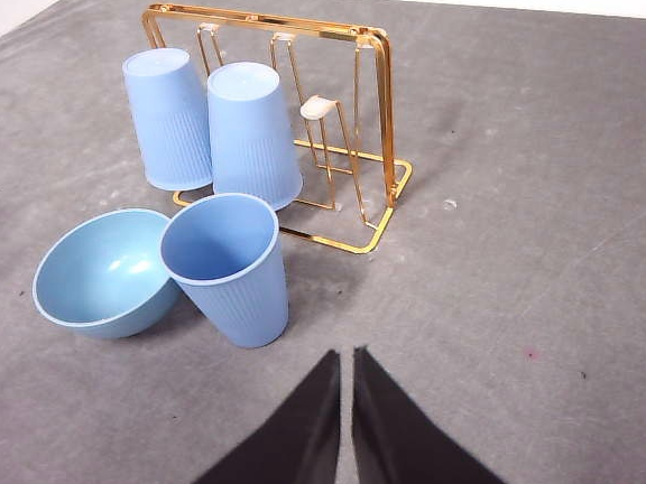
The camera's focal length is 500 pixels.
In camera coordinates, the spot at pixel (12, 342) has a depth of 44.6 cm.
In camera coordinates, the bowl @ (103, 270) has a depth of 45.7 cm.
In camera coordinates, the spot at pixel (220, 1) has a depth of 84.4 cm.
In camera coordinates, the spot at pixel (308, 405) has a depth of 9.3 cm.
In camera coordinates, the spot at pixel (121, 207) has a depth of 54.4 cm.
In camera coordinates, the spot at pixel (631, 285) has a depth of 38.9 cm.
